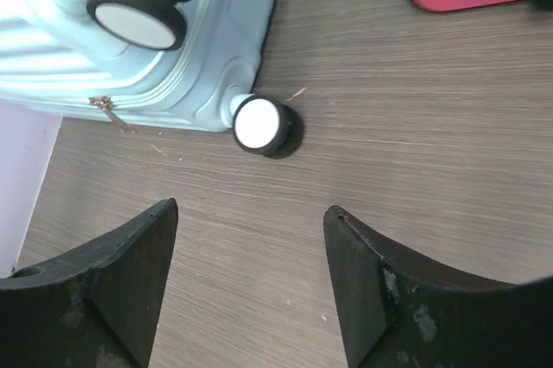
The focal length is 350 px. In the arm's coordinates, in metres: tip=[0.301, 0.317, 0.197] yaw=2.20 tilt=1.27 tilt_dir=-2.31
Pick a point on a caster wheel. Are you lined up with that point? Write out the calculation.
Caster wheel: pixel (138, 15)
Going straight down, the gripper lands at: (366, 252)
Offset right in the picture ≈ -0.054 m
Offset up in the picture ≈ 0.109 m
Picture right, in the arm's axes = (cos(yaw), sin(yaw)) = (cos(2.20), sin(2.20)) = (-0.589, 0.808)
Picture up, in the arm's axes = (-sin(yaw), cos(yaw)) = (-0.808, -0.589)
Move = offset right * picture right + offset up * picture up = -0.054 * (-0.589, 0.808) + 0.109 * (-0.808, -0.589) = (-0.056, -0.108) m
Target = tip + move = (0.301, 0.317) + (-0.056, -0.108) = (0.245, 0.209) m
Distance to move = sqrt((-0.056)^2 + (-0.108)^2) = 0.122 m
Lined up (within 0.02 m)? 0.122 >= 0.02, so no
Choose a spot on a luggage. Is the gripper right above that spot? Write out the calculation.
Luggage: pixel (111, 74)
Going straight down, the gripper lands at: (366, 252)
Offset right in the picture ≈ -0.135 m
Offset up in the picture ≈ 0.124 m
Picture right, in the arm's axes = (cos(yaw), sin(yaw)) = (cos(2.20), sin(2.20)) = (-0.589, 0.808)
Picture up, in the arm's axes = (-sin(yaw), cos(yaw)) = (-0.808, -0.589)
Move = offset right * picture right + offset up * picture up = -0.135 * (-0.589, 0.808) + 0.124 * (-0.808, -0.589) = (-0.021, -0.182) m
Target = tip + move = (0.301, 0.317) + (-0.021, -0.182) = (0.280, 0.135) m
Distance to move = sqrt((-0.021)^2 + (-0.182)^2) = 0.183 m
Lined up (within 0.02 m)? 0.183 >= 0.02, so no
